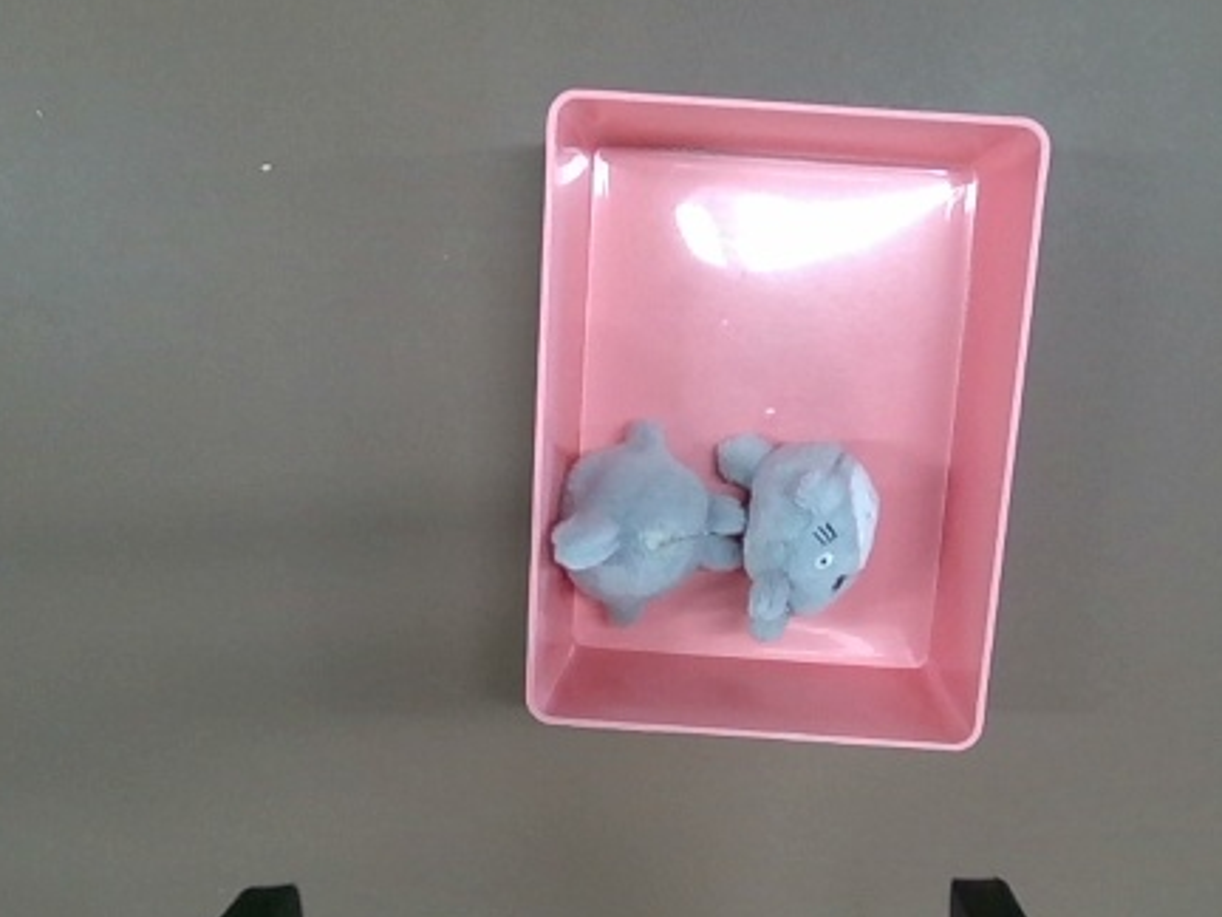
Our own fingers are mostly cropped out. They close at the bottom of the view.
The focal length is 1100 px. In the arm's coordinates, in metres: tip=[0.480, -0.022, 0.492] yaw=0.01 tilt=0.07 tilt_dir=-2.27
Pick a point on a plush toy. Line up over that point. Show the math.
Plush toy: at (816, 505)
Going straight down, the gripper lands at: (712, 460)
Gap right in the picture ≈ 0.057 m
Gap up in the picture ≈ -0.014 m
Picture right, in the arm's axes = (cos(yaw), sin(yaw)) = (cos(0.01), sin(0.01)) = (1.000, 0.010)
Picture up, in the arm's axes = (-sin(yaw), cos(yaw)) = (-0.010, 1.000)
Move = gap right × picture right + gap up × picture up = 0.057 × (1.000, 0.010) + (-0.014) × (-0.010, 1.000) = (0.057, -0.013) m
New position = tip + move = (0.480, -0.022) + (0.057, -0.013) = (0.537, -0.035) m
Length of the move = √(0.057² + (-0.013)²) = 0.058 m
Lined up to begin with (within 0.02 m)? 0.058 ≥ 0.02, so no
